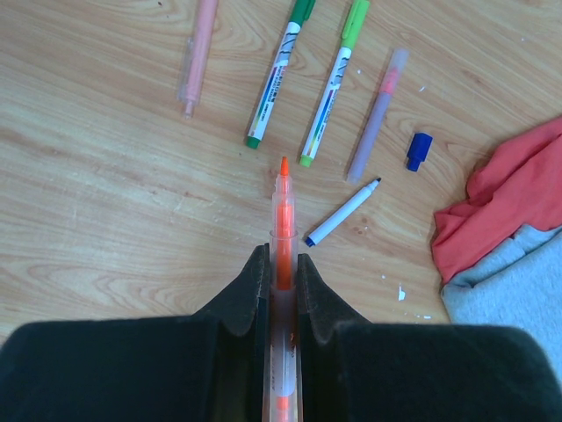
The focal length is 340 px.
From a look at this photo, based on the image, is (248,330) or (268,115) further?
(268,115)

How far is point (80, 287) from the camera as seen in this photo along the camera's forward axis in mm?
248

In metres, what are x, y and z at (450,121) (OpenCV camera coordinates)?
(0.153, -0.087, 0.319)

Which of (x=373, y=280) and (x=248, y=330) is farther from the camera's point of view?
(x=373, y=280)

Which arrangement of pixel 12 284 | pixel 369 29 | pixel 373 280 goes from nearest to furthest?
pixel 12 284
pixel 369 29
pixel 373 280

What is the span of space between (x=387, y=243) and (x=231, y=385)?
0.916 ft

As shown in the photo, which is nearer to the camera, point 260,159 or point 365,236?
point 260,159

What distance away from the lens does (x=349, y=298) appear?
31.3 cm

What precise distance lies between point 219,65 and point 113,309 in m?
0.20

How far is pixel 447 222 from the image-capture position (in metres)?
0.31

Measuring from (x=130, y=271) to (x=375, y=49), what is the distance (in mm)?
267

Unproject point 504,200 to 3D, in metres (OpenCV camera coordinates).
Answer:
(0.198, -0.012, 0.308)

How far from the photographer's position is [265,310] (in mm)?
95

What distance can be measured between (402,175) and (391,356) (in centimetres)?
30.0

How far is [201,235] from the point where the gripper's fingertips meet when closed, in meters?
0.14

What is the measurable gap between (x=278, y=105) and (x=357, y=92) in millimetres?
71

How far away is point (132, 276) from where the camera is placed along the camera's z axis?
0.26 m

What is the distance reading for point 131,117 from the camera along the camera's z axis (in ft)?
0.80

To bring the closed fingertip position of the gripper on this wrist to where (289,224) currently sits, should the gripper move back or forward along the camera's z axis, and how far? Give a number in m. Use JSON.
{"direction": "back", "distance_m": 0.035}

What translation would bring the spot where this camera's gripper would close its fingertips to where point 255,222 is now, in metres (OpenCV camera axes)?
(-0.025, -0.011, 0.129)

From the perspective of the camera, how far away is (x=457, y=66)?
0.31 m

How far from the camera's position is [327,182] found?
29.2 cm

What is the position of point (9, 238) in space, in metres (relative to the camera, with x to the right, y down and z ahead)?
(-0.189, 0.017, 0.231)

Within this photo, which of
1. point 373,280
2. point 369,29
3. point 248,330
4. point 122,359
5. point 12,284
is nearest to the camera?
point 122,359

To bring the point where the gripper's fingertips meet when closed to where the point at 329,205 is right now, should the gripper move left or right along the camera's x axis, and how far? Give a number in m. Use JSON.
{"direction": "right", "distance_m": 0.038}

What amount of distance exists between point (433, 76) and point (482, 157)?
0.10m

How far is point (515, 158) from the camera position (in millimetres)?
325
